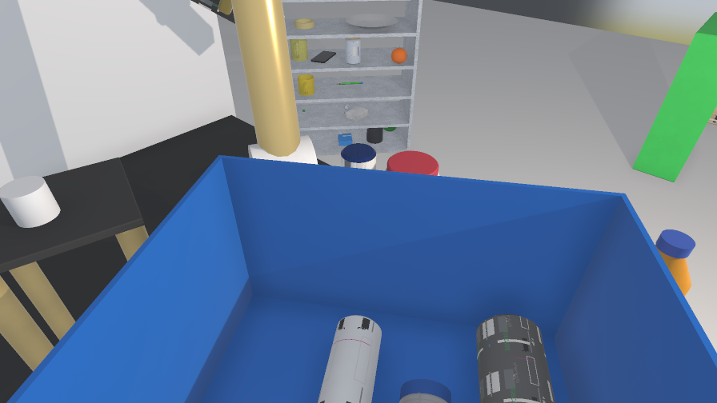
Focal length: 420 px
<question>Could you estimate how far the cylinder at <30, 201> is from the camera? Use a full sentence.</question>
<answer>In this image, the depth of the cylinder at <30, 201> is roughly 33.6 centimeters.</answer>
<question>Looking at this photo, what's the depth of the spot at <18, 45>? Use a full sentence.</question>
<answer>The spot at <18, 45> lies at roughly 66.6 centimeters from the camera.</answer>
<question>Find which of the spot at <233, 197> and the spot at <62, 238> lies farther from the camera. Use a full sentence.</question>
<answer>Comparing the spot at <233, 197> with the spot at <62, 238>, the object at greater depth is the spot at <233, 197>.</answer>
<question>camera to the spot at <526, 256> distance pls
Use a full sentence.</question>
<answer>The distance between the camera and the spot at <526, 256> comes out to 44.4 centimeters.</answer>
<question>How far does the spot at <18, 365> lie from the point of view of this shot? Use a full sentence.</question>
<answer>The spot at <18, 365> appears at a camera distance of 48.6 centimeters.</answer>
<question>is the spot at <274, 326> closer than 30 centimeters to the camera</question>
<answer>No</answer>
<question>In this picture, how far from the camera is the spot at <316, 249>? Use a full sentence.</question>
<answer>Relative to the camera, the spot at <316, 249> sits at a depth of 49.2 centimeters.</answer>
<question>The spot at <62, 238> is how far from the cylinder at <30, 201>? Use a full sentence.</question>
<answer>The cylinder at <30, 201> and the spot at <62, 238> sit about 3.9 centimeters from each other.</answer>
